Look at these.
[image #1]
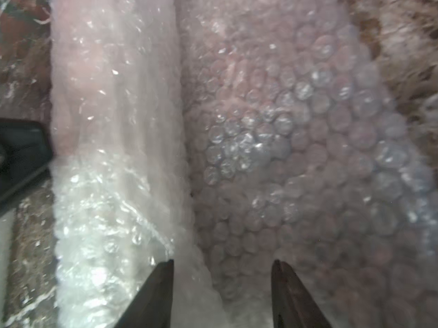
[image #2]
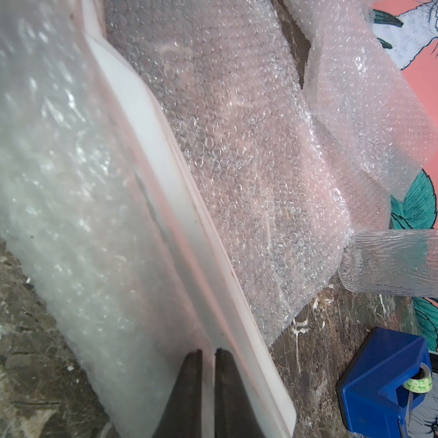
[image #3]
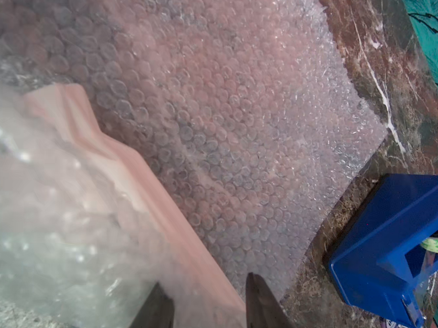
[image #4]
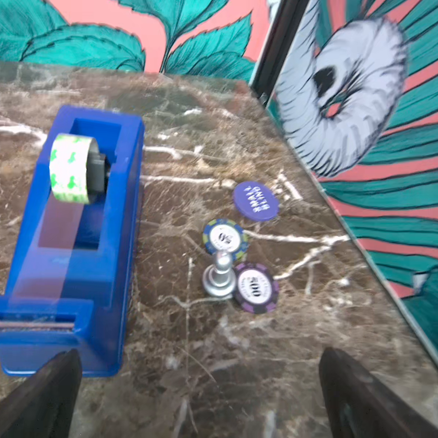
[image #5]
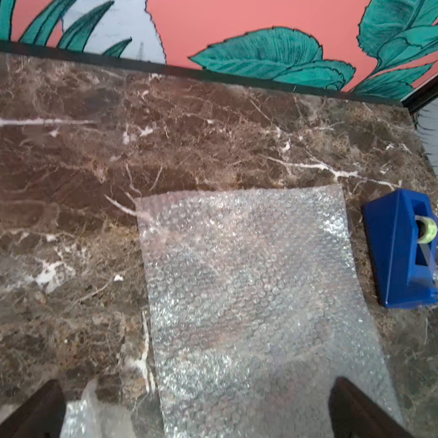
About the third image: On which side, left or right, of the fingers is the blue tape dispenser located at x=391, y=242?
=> Right, judging by the image.
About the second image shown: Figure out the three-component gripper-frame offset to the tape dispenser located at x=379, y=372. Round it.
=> It needs 22 centimeters to the right, 21 centimeters down and 14 centimeters forward.
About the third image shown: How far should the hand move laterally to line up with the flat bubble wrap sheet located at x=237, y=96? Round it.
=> That's 2 centimeters to the right.
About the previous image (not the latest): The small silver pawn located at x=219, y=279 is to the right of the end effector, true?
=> Yes.
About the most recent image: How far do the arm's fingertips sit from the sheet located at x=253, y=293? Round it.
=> 25 centimeters in a straight line.
